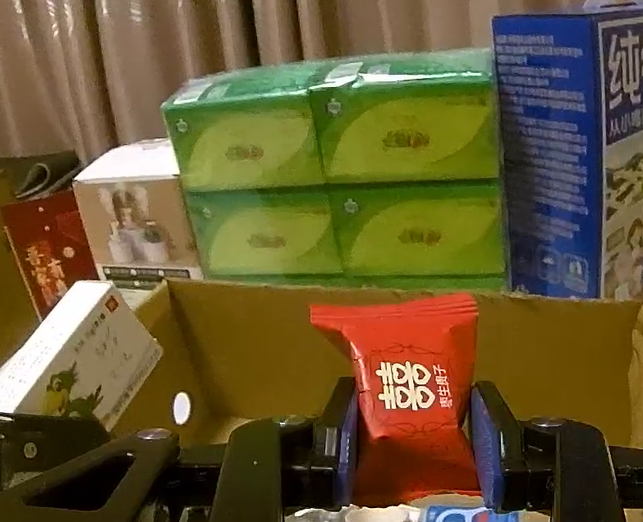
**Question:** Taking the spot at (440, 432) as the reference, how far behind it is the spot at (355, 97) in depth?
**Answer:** 0.313 metres

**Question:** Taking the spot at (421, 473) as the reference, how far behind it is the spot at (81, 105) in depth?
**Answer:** 1.444 metres

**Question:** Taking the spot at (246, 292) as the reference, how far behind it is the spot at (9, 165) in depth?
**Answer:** 1.218 metres

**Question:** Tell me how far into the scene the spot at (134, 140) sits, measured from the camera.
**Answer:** 1.613 metres

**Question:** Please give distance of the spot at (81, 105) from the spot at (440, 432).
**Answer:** 1.663 metres

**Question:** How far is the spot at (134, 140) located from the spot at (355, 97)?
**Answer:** 1.308 metres

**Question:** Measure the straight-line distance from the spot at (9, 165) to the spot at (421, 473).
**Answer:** 1.825 metres

